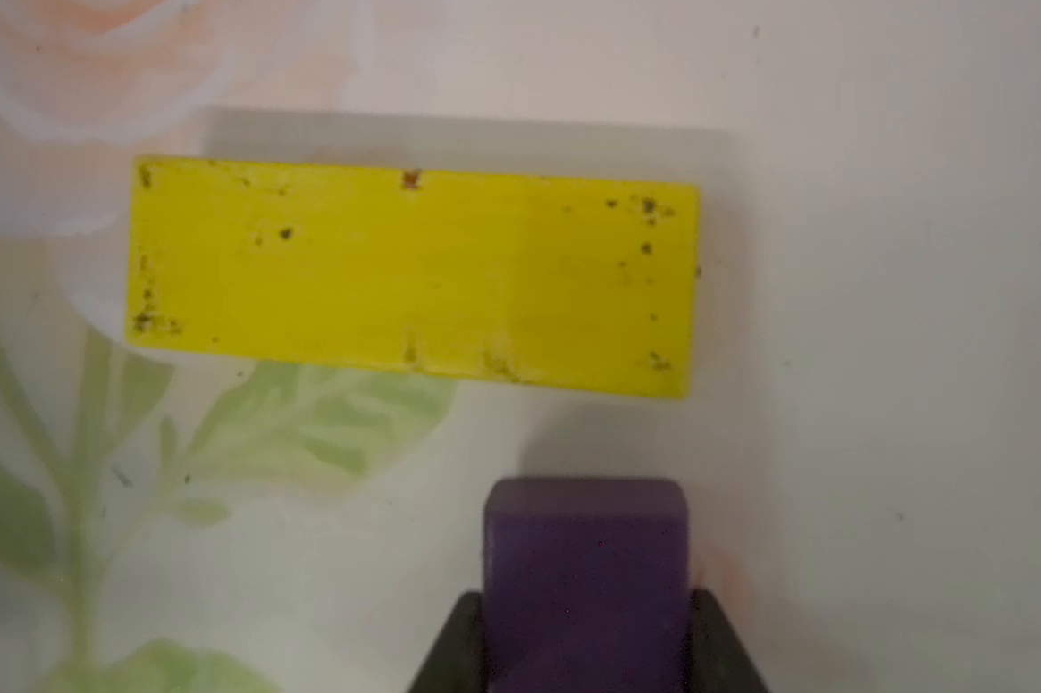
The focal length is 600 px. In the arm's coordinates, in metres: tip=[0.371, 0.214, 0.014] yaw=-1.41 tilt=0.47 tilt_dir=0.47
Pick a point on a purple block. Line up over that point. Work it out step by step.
Purple block: at (585, 600)
Spot straight below the gripper: (587, 610)
Gap right in the picture ≈ 0.001 m
Gap up in the picture ≈ 0.007 m
Picture right, in the arm's axes = (cos(yaw), sin(yaw)) = (cos(-1.41), sin(-1.41)) = (0.160, -0.987)
Picture up, in the arm's axes = (-sin(yaw), cos(yaw)) = (0.987, 0.160)
Move = gap right * picture right + gap up * picture up = 0.001 * (0.160, -0.987) + 0.007 * (0.987, 0.160) = (0.007, 0.000) m
New position = tip + move = (0.371, 0.214) + (0.007, 0.000) = (0.378, 0.214) m
Distance to move = sqrt(0.007^2 + 0.000^2) = 0.007 m
Lined up before the move (within 0.02 m)? 0.007 < 0.02, so yes
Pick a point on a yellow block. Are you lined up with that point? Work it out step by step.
Yellow block: at (411, 278)
Spot straight below the gripper: (587, 610)
Gap right in the picture ≈ -0.026 m
Gap up in the picture ≈ 0.049 m
Picture right, in the arm's axes = (cos(yaw), sin(yaw)) = (cos(-1.41), sin(-1.41)) = (0.160, -0.987)
Picture up, in the arm's axes = (-sin(yaw), cos(yaw)) = (0.987, 0.160)
Move = gap right * picture right + gap up * picture up = -0.026 * (0.160, -0.987) + 0.049 * (0.987, 0.160) = (0.044, 0.034) m
New position = tip + move = (0.371, 0.214) + (0.044, 0.034) = (0.415, 0.248) m
Distance to move = sqrt(0.044^2 + 0.034^2) = 0.056 m
Lined up (within 0.02 m)? 0.056 >= 0.02, so no
